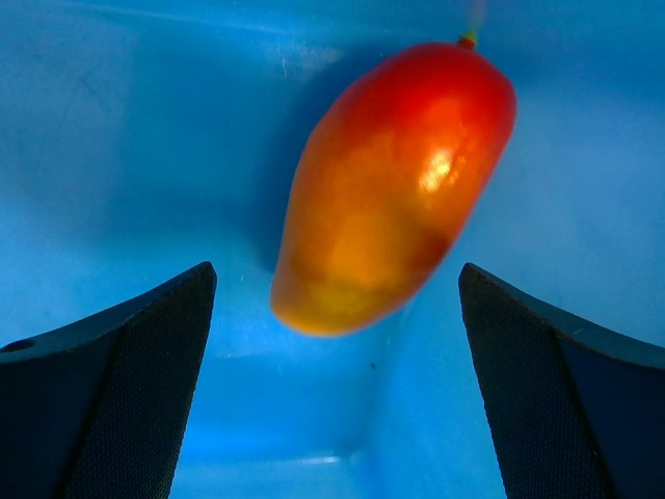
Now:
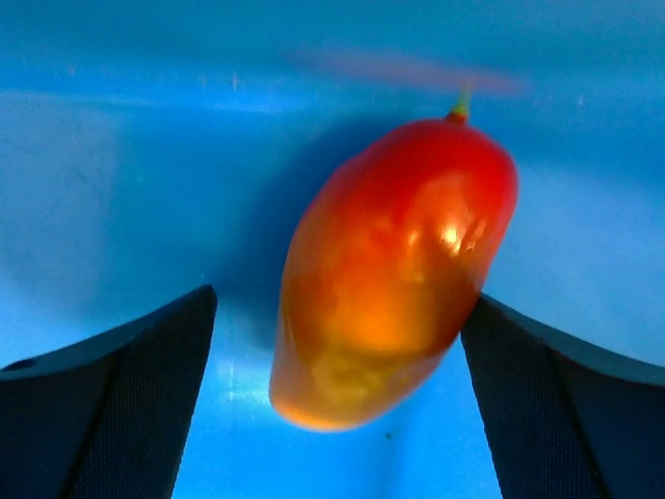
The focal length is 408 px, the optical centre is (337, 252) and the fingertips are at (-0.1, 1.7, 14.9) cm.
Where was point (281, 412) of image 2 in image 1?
[279, 319]
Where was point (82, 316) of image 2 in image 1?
[89, 234]
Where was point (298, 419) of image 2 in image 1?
[294, 324]
